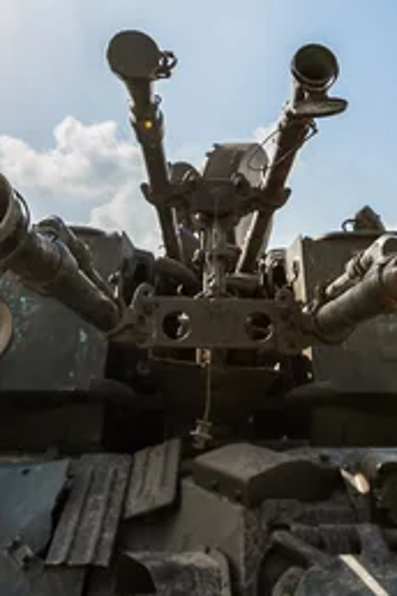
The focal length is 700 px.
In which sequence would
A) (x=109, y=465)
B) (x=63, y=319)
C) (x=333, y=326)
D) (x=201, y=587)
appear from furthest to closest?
(x=63, y=319) → (x=109, y=465) → (x=333, y=326) → (x=201, y=587)

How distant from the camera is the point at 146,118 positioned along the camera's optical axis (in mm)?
3746

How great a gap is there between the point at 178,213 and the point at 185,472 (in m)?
2.02

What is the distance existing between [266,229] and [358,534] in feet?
7.15

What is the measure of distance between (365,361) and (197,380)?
1.16 metres

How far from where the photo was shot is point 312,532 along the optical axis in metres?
2.93

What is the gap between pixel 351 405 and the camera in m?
5.04

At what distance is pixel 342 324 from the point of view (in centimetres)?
327

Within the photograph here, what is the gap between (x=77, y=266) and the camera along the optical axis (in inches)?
113

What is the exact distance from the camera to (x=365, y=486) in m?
3.00

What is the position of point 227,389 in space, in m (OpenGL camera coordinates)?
(0.20, -0.58, -4.81)

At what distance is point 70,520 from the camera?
3649 millimetres

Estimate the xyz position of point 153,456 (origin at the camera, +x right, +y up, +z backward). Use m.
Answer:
(-0.24, -0.84, -4.10)

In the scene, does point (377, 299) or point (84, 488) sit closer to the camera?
point (377, 299)

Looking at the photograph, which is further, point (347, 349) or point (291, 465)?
point (347, 349)

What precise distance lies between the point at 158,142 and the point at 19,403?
2.02 metres

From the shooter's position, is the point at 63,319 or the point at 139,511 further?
the point at 63,319

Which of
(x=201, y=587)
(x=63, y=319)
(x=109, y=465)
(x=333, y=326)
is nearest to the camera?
(x=201, y=587)

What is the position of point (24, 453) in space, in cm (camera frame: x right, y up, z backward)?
(-105, -91, -459)

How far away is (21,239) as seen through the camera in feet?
7.74

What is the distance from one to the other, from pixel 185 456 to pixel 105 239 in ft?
5.70

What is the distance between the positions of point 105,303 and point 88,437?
186 centimetres

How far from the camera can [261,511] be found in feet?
10.2
